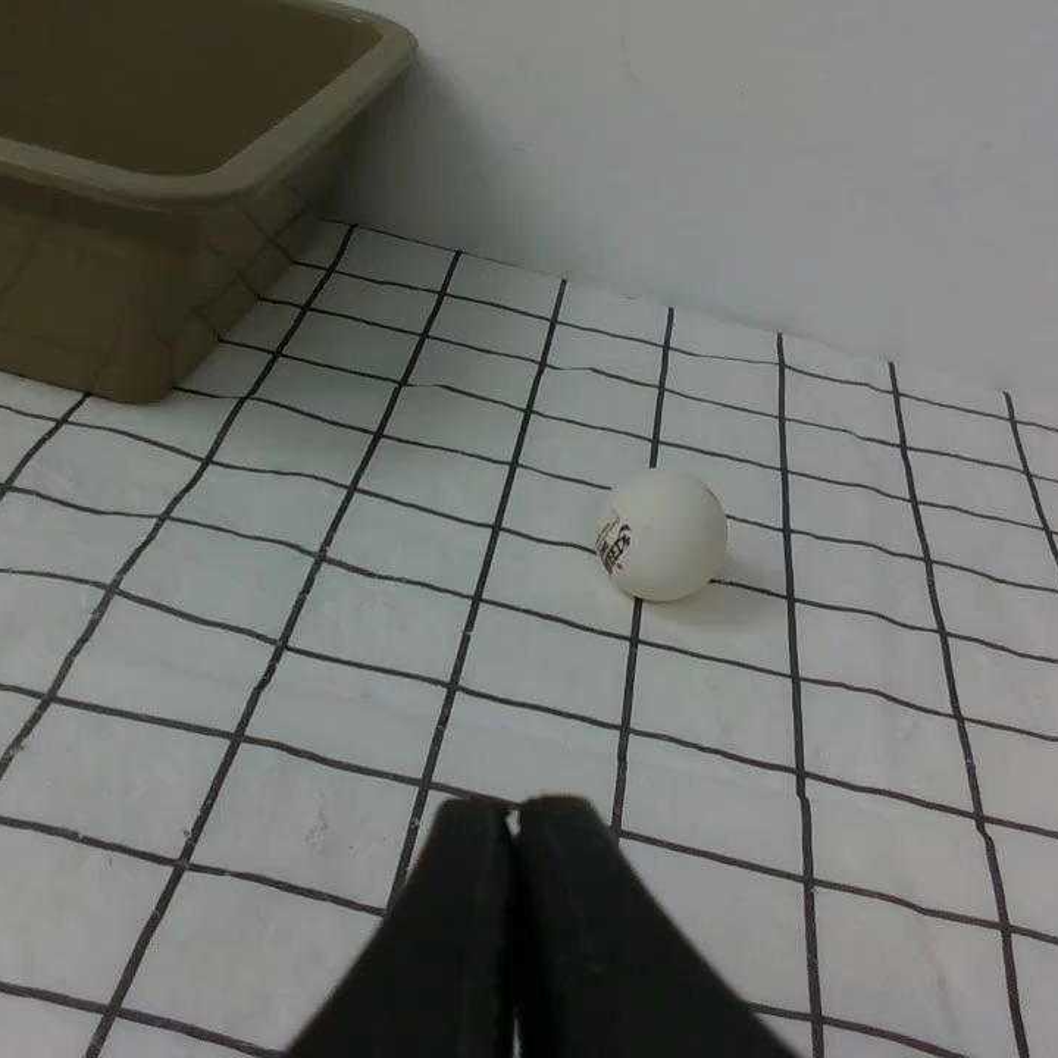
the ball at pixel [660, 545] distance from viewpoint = 39.8 cm
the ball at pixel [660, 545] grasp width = 4.0 cm
